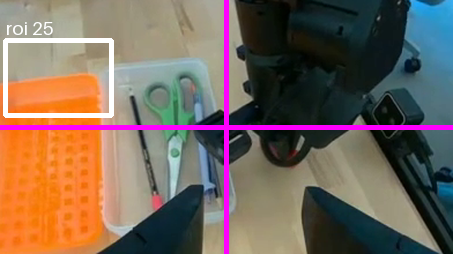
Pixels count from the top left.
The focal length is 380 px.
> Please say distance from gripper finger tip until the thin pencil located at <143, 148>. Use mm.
about 341 mm
